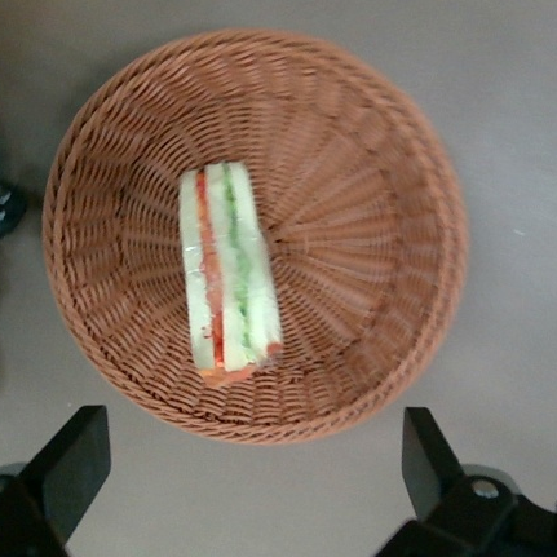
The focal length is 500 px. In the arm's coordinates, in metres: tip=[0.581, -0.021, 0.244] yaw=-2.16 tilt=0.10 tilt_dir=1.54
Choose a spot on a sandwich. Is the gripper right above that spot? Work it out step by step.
Sandwich: pixel (225, 272)
Going straight down, the gripper lands at: (303, 257)
Error right in the image ≈ -0.044 m
Error up in the image ≈ 0.008 m, after correcting for the viewing angle (in raw pixels, the point is below the landing spot)
Image right, in the arm's axes = (cos(yaw), sin(yaw)) = (cos(-2.16), sin(-2.16)) = (-0.556, -0.831)
Image up, in the arm's axes = (-sin(yaw), cos(yaw)) = (0.831, -0.556)
Move = error right × image right + error up × image up = -0.044 × (-0.556, -0.831) + 0.008 × (0.831, -0.556) = (0.031, 0.032) m
Target = tip + move = (0.581, -0.021) + (0.031, 0.032) = (0.612, 0.011) m
Length of the move = √(0.031² + 0.032²) = 0.045 m
Lined up (within 0.02 m)? 0.045 ≥ 0.02, so no
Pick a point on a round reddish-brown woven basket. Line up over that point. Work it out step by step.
Round reddish-brown woven basket: pixel (397, 247)
Going straight down, the gripper lands at: (303, 257)
Error right in the image ≈ 0.071 m
Error up in the image ≈ 0.008 m
Image right, in the arm's axes = (cos(yaw), sin(yaw)) = (cos(-2.16), sin(-2.16)) = (-0.556, -0.831)
Image up, in the arm's axes = (-sin(yaw), cos(yaw)) = (0.831, -0.556)
Move = error right × image right + error up × image up = 0.071 × (-0.556, -0.831) + 0.008 × (0.831, -0.556) = (-0.033, -0.063) m
Target = tip + move = (0.581, -0.021) + (-0.033, -0.063) = (0.548, -0.084) m
Length of the move = √((-0.033)² + (-0.063)²) = 0.071 m
Already lined up (within 0.02 m)? 0.071 ≥ 0.02, so no
